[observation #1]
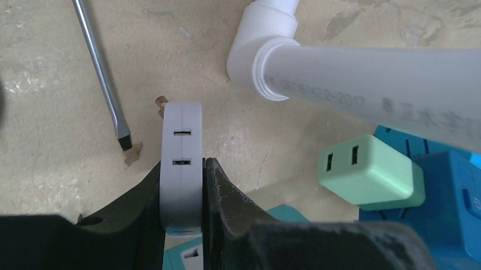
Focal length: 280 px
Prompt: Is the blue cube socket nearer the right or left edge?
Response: right

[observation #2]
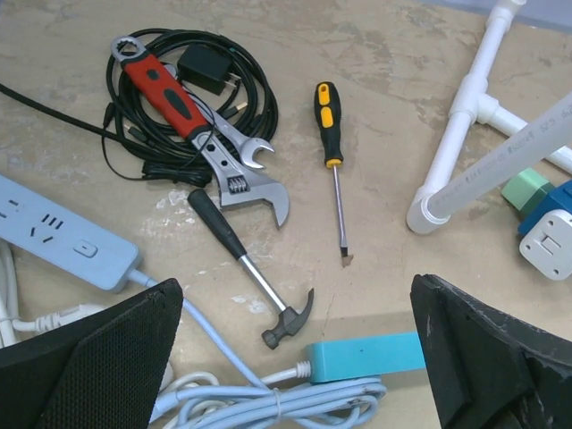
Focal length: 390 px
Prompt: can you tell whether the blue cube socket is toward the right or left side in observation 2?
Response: right

